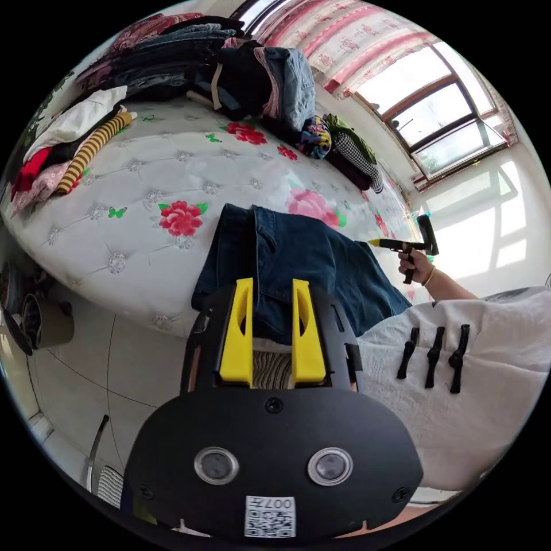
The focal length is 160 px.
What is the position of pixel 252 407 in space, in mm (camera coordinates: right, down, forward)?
(-9, 44, 45)

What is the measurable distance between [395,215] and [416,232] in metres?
0.665

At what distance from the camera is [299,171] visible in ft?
1.421

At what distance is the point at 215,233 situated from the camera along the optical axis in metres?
0.254

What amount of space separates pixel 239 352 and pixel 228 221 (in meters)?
0.237

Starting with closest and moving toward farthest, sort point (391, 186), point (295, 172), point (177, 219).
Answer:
point (177, 219) < point (295, 172) < point (391, 186)

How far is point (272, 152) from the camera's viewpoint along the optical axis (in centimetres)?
39.7

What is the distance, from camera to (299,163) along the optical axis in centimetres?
44.7

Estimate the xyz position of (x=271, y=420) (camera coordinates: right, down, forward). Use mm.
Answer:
(-2, 46, 41)

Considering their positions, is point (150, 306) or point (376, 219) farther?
point (376, 219)

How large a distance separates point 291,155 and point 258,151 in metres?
0.131

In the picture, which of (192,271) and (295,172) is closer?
(192,271)

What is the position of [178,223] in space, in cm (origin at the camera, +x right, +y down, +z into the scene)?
(-16.1, -9.3, 22.7)

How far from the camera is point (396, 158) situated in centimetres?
121.2

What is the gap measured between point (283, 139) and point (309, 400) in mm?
661

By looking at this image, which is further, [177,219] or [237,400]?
[177,219]

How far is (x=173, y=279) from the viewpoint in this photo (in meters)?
0.204

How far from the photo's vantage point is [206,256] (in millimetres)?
236

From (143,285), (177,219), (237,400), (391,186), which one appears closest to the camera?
(237,400)

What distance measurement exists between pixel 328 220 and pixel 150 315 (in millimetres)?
461

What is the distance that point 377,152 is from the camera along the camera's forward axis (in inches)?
48.57

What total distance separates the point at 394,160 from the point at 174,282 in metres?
2.287

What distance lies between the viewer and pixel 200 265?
0.229 metres
